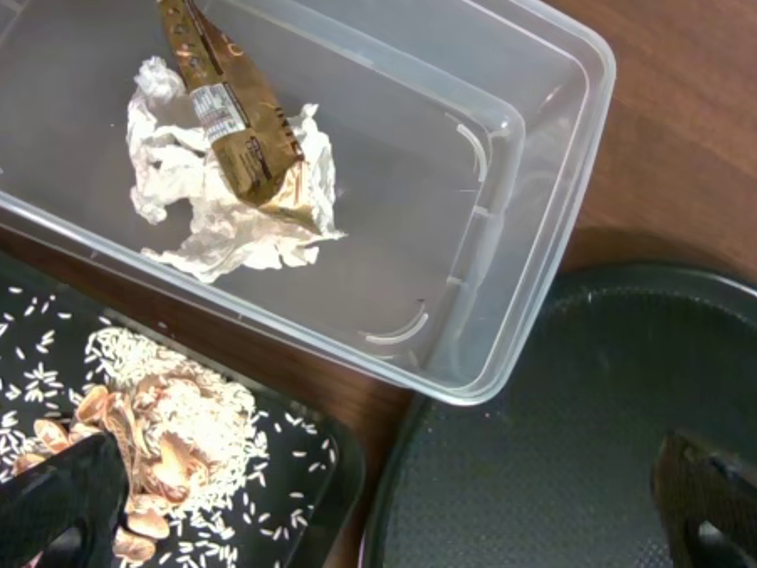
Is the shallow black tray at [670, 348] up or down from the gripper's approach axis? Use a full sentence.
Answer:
For pointing at the shallow black tray at [670, 348], the required vertical shift in the gripper frame is down.
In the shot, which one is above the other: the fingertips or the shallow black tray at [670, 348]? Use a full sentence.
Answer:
The shallow black tray at [670, 348] appears above the fingertips in the shot.
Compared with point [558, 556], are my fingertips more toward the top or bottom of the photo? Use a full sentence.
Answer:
The fingertips are closer to the top edge than point [558, 556].
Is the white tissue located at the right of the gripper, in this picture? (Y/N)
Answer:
N
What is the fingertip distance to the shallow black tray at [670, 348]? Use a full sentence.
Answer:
The shallow black tray at [670, 348] lies roughly 30.8 centimeters from the fingertips.
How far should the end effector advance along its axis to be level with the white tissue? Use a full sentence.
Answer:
The forward offset of the white tissue from the gripper's fingertips along the approach axis is 17.2 centimeters.
